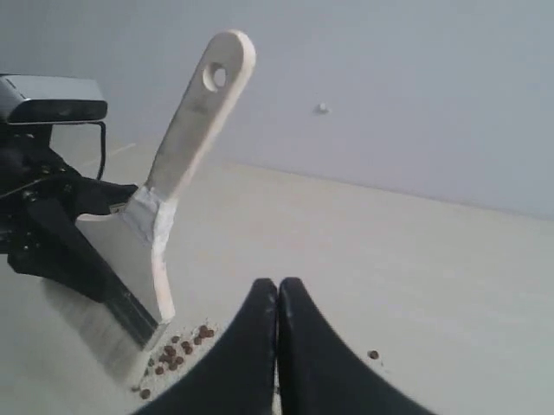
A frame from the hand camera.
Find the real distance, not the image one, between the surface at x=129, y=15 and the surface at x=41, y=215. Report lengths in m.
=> 0.684 m
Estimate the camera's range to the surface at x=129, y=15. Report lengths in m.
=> 0.846 m
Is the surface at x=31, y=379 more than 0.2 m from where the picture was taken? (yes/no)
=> yes
